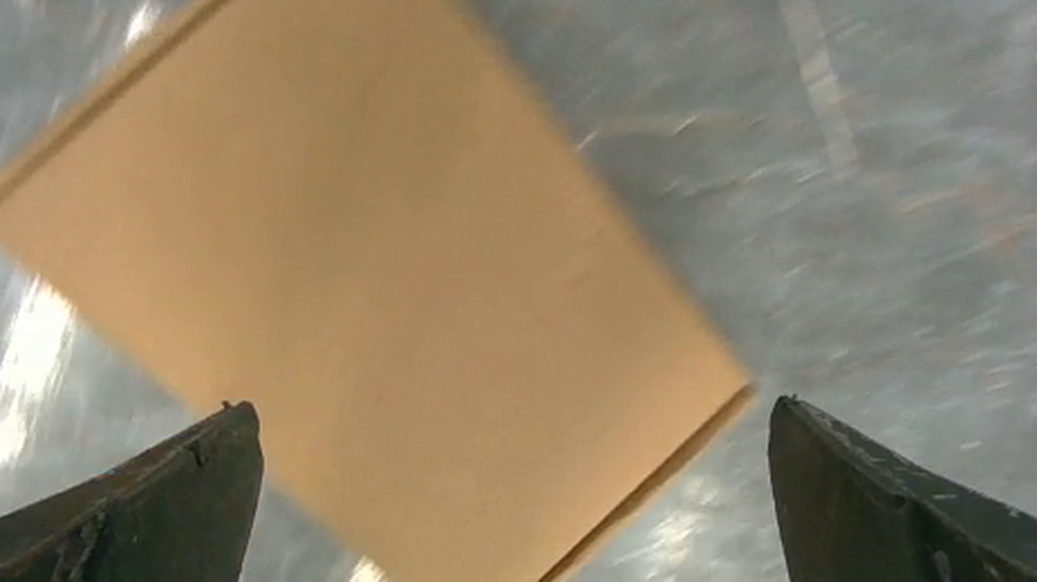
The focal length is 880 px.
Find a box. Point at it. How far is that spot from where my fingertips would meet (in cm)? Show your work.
Where the fingertips would meet: at (510, 430), depth: about 14.9 cm
Box: at (314, 202), depth: about 23.6 cm
Forward = object depth - fingertip depth = 23.6 - 14.9 = 8.7 cm
Right of the fingertips: about -5.4 cm
Down from the fingertips: about -5.0 cm
Straight-line distance = sqrt(forward^2 + right^2 + down^2) = sqrt(8.7^2 + (-5.4)^2 + (-5.0)^2) = 11.4 cm
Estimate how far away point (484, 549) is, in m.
0.278
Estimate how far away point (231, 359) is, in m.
0.240
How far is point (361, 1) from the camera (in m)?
0.226
